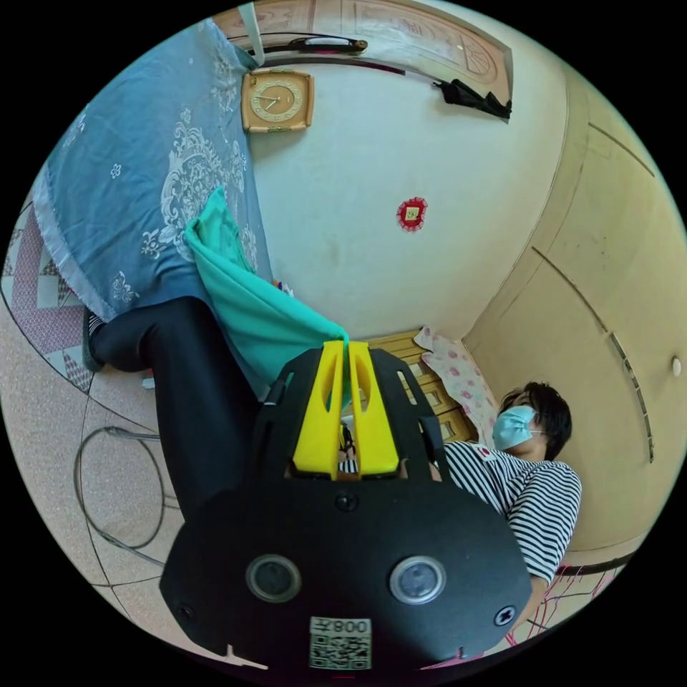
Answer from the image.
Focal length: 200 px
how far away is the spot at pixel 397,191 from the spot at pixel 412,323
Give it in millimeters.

Looks like 1662 mm.

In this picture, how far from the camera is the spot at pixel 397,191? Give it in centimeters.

Estimated at 113.2 cm.

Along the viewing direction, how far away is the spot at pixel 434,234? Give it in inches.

The depth is 58.2 in.

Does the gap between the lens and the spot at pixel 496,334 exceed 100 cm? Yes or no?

Yes.

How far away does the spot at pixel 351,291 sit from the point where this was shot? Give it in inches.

72.2 in.

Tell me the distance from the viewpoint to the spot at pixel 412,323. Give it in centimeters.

It's about 250.7 cm away.

